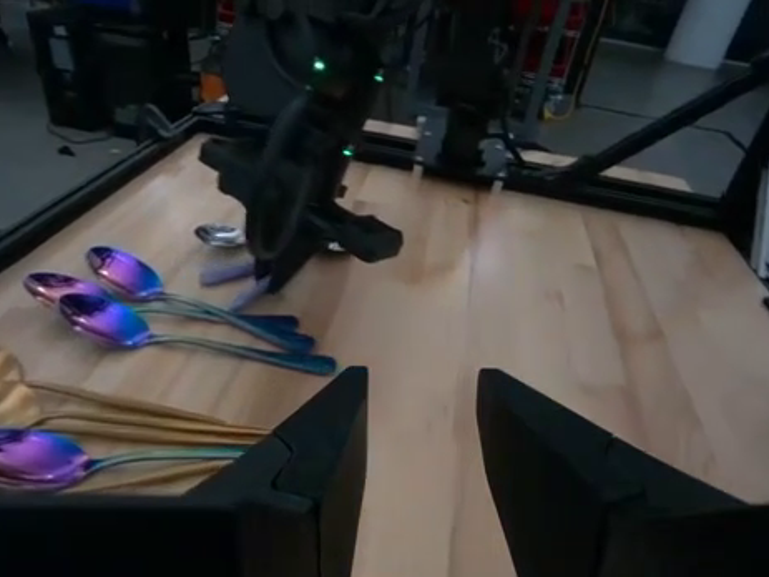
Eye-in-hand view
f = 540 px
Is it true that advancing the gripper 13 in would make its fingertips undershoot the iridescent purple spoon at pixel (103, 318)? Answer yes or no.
no
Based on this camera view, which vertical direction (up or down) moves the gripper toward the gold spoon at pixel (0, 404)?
down
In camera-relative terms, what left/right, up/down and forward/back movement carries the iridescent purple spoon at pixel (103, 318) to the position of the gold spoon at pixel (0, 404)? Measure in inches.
left: 1.1 in, down: 2.0 in, back: 2.6 in
